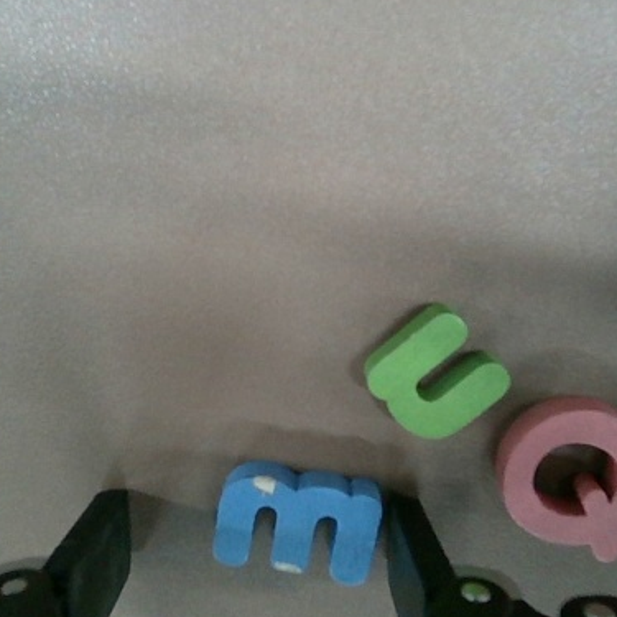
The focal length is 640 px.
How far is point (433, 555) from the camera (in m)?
0.127
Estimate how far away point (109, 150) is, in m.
0.132
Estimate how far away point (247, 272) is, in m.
0.137
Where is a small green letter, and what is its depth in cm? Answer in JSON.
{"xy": [435, 412], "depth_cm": 13.4}
